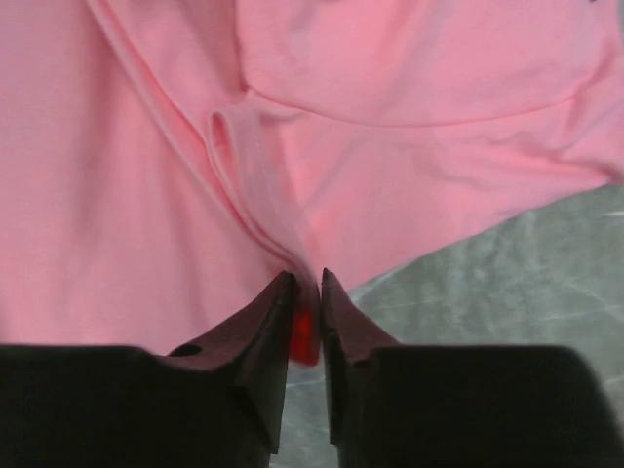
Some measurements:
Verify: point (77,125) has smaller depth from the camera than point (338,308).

no

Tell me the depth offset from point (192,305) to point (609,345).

11.6 centimeters

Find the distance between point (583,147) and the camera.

21.3 centimeters

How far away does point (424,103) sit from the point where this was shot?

18.5 centimeters

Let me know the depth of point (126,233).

17.0 centimeters

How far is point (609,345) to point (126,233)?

35.1 centimeters

